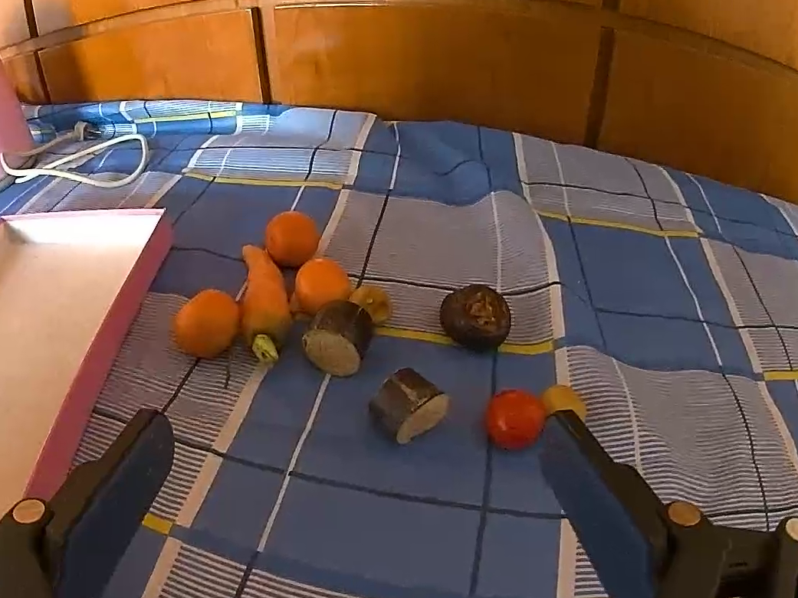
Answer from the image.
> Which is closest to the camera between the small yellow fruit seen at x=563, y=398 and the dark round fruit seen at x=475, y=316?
The small yellow fruit is nearer.
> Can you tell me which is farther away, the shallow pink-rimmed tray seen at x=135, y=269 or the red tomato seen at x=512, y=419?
The shallow pink-rimmed tray sits farther back.
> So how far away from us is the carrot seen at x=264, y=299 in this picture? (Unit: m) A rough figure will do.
About 0.28 metres.
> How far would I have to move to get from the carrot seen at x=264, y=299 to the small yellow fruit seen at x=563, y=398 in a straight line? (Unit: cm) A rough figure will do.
18 centimetres or so.
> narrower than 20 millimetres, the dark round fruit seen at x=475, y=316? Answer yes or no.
No.
